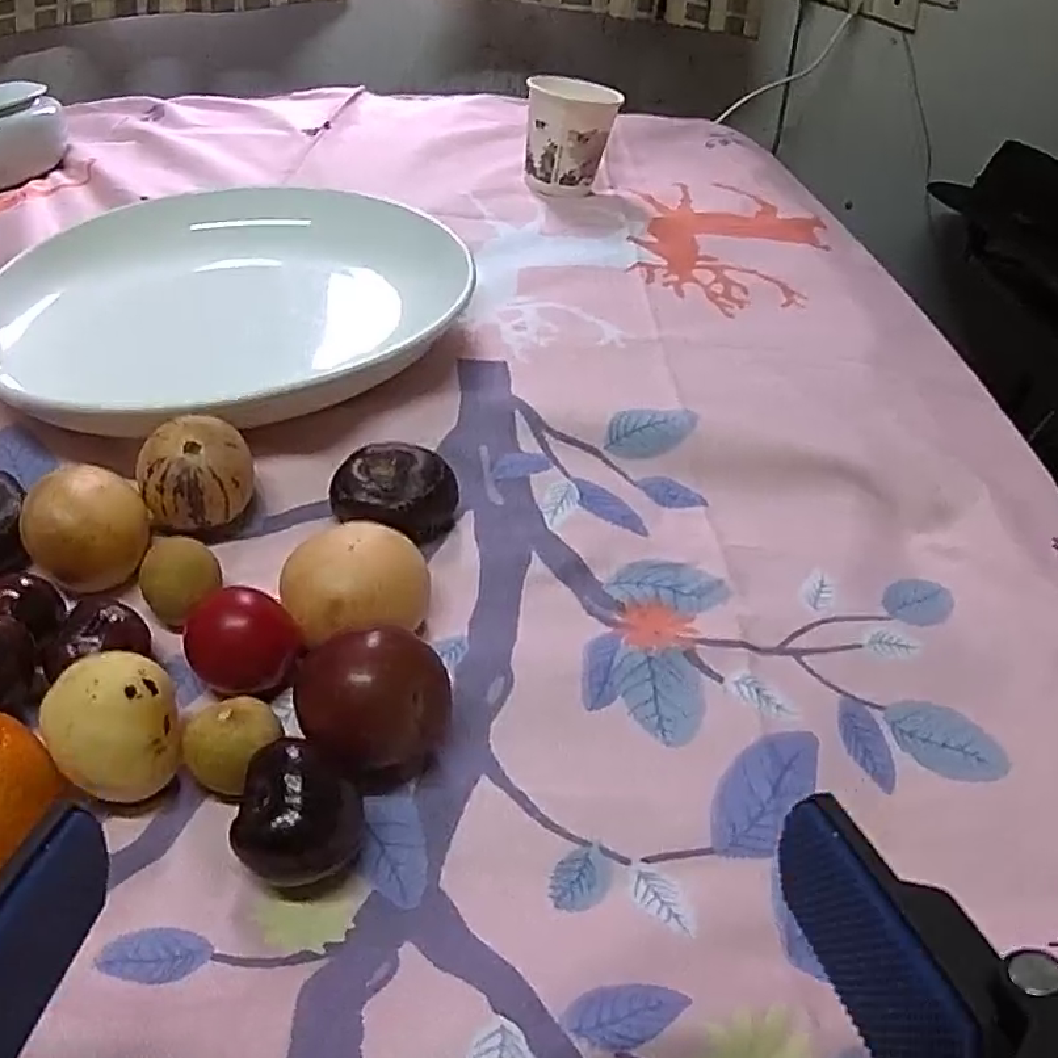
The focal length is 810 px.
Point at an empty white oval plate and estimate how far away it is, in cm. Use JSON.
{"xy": [221, 310], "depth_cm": 39.2}
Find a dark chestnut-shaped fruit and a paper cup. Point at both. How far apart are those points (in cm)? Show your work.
Dark chestnut-shaped fruit: at (297, 815), depth: about 17.7 cm
Paper cup: at (571, 137), depth: about 52.0 cm
Offset across the image: about 39.3 cm
Depth offset = 52.0 - 17.7 = 34.3 cm
Distance = sqrt(offset across the image^2 + depth offset^2) = sqrt(39.3^2 + 34.3^2) = 52.2 cm
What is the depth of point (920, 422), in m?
0.34
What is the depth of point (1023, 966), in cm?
6.0
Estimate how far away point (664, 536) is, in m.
0.29
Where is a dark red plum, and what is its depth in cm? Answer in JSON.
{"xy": [374, 704], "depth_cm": 19.8}
